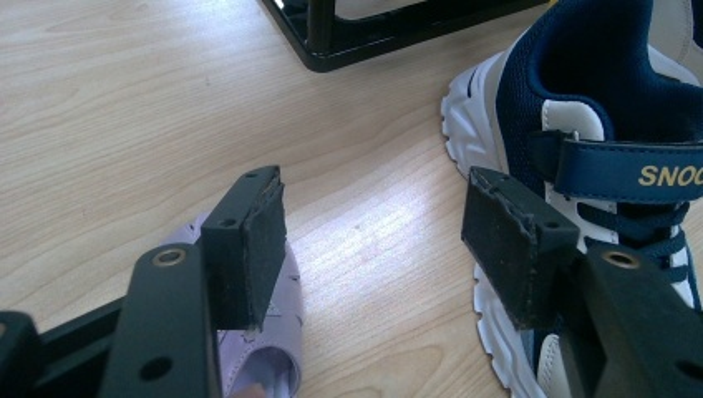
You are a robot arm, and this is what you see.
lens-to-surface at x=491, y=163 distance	199mm
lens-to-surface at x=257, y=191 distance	93mm
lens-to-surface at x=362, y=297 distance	183mm
